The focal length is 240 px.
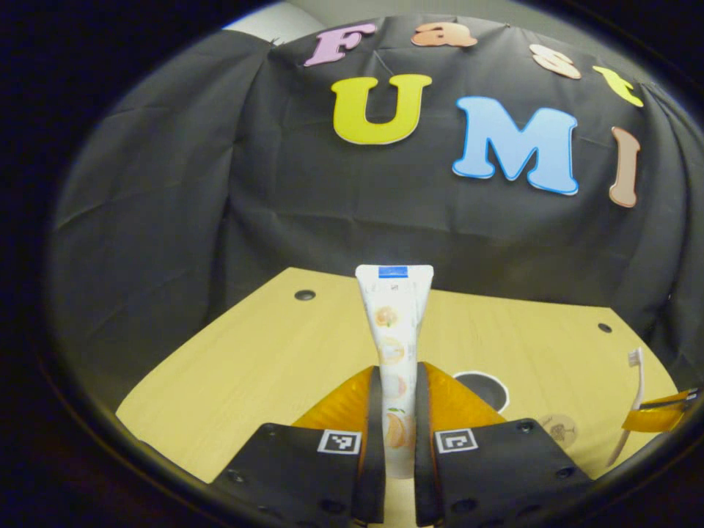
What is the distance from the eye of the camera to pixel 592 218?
0.404 metres

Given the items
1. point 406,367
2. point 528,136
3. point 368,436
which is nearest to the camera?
point 368,436

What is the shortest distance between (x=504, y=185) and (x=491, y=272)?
29.9 cm

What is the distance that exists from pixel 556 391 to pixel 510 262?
0.456 metres

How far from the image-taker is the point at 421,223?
2.129 ft

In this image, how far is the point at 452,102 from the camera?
49.3 cm

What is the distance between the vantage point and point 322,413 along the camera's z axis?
8.1 cm

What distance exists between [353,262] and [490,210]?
1.512 ft

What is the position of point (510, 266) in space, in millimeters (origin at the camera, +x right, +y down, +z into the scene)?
(468, 6, 582)

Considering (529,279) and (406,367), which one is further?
(529,279)

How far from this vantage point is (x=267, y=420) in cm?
24.8

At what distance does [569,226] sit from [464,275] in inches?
15.43

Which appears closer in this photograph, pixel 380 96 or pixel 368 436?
pixel 368 436

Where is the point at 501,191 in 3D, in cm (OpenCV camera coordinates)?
(41.0, -23.9, 53.3)

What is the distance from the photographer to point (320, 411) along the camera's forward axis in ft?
0.273

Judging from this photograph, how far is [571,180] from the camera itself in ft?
1.355

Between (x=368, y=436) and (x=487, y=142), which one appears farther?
(x=487, y=142)

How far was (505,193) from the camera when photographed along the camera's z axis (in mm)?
529

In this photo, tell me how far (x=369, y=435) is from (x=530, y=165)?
75.1cm

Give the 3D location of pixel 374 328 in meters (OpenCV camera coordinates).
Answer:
(0.010, 0.036, 0.109)

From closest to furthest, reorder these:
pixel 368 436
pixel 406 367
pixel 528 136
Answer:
pixel 368 436, pixel 406 367, pixel 528 136

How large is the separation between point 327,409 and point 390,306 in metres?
0.063

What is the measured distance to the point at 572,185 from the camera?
41.8cm
